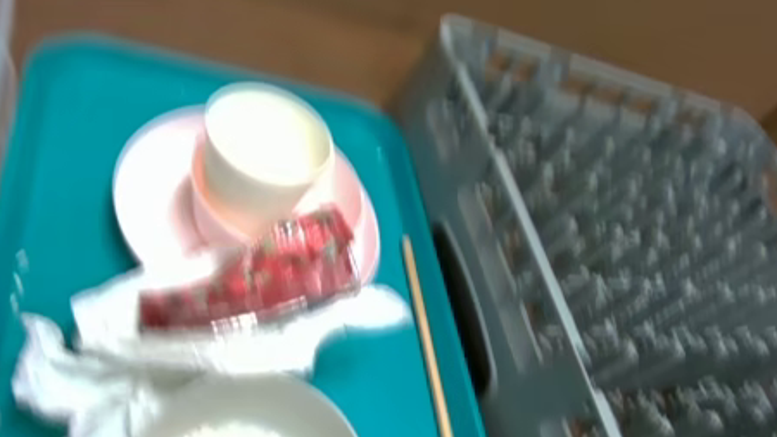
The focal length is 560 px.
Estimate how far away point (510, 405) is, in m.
0.381
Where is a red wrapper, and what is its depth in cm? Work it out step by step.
Pixel: (292, 272)
Edges: (140, 322), (350, 243)
Span in the image = √((350 - 140)² + (322 - 243)²) = 224 px
Physical span ≈ 12.8 cm
Depth = focal length · physical span / span in the image = 560 · 12.8 / 224 = 32.0 cm
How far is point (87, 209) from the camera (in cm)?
35.7
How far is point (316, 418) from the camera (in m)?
0.310
